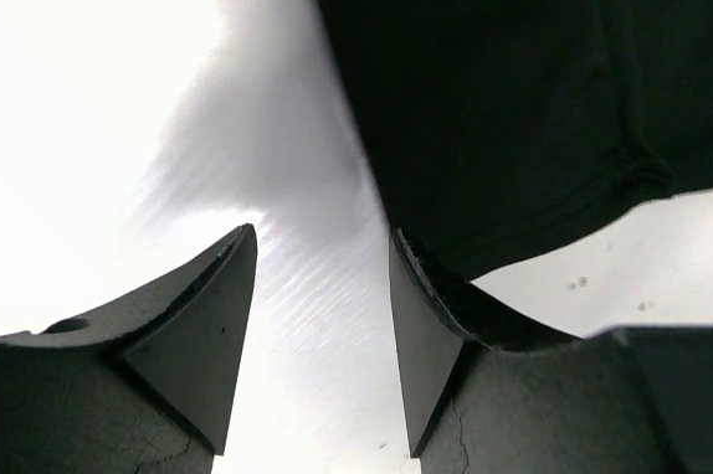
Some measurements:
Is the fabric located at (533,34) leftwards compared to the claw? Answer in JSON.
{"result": false}

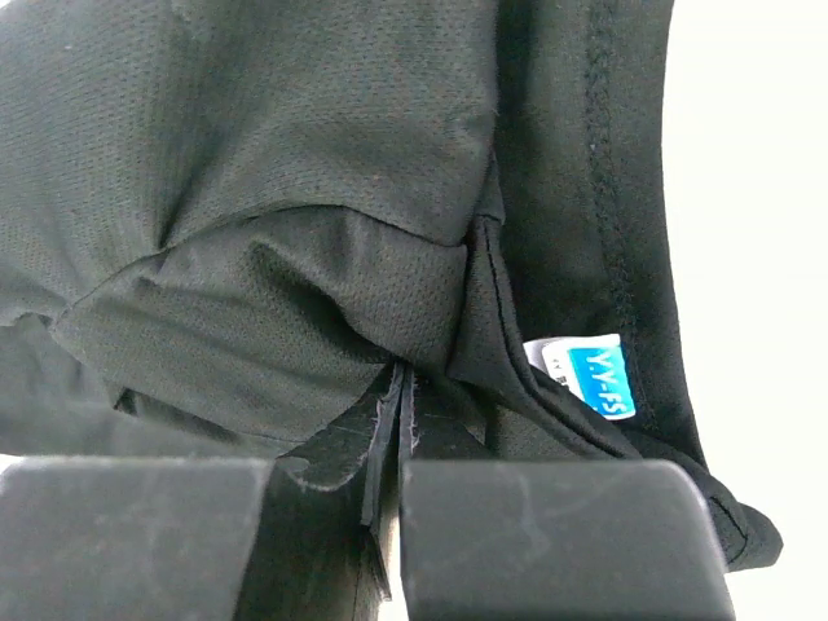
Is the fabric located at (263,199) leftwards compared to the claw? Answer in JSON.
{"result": true}

